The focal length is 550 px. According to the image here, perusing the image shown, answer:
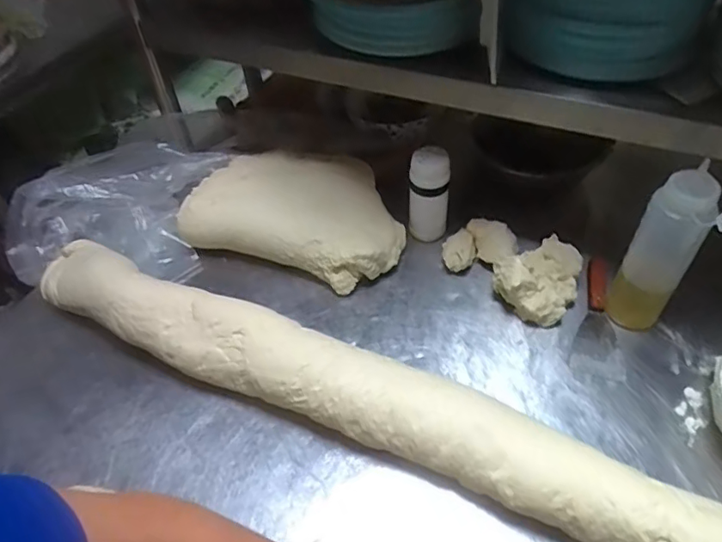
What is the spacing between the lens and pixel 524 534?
0.621 m

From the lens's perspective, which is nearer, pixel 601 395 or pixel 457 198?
pixel 601 395

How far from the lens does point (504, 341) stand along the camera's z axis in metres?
0.797

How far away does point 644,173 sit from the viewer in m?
0.948

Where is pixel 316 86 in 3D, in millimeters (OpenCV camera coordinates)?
(-86, -356, 1057)

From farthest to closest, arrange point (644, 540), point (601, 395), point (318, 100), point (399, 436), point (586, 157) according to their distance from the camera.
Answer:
1. point (318, 100)
2. point (586, 157)
3. point (601, 395)
4. point (399, 436)
5. point (644, 540)

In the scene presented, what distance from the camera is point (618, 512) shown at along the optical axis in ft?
1.818

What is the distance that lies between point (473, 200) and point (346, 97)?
31.8 cm

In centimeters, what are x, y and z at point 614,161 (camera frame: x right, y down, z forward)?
(44.5, -19.2, 96.0)

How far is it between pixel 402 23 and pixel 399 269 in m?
0.371

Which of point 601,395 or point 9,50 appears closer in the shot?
point 601,395

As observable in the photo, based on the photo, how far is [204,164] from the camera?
103.4 centimetres

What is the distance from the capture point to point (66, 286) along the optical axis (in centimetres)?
85.5

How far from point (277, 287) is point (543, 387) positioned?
0.439m

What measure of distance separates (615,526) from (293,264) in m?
0.569

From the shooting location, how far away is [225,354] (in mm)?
725

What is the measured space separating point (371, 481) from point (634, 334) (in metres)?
0.435

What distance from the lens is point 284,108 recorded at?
3.534 feet

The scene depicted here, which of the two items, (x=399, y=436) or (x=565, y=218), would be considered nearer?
(x=399, y=436)

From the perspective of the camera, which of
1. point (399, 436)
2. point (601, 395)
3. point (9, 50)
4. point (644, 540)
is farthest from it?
point (9, 50)

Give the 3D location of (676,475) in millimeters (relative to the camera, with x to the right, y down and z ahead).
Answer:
(380, 246, 659)

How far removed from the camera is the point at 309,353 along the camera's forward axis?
69.5 cm

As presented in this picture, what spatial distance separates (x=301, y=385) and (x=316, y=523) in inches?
6.41
